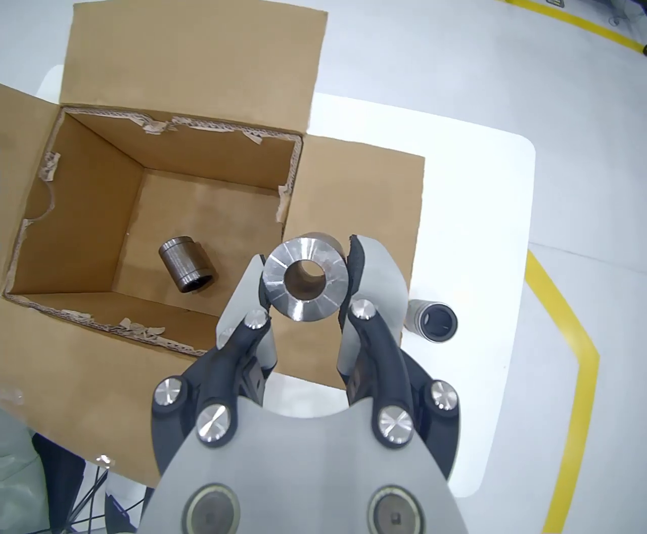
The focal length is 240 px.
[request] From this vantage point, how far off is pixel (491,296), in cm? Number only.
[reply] 36.4
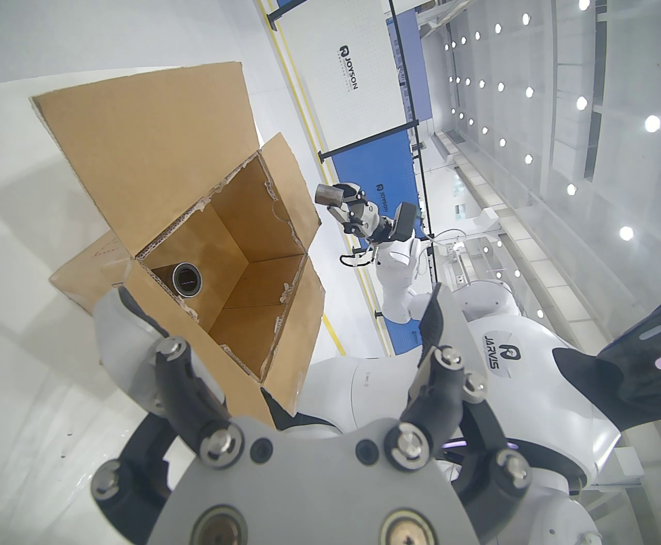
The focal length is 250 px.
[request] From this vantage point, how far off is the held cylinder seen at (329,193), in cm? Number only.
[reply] 46.5
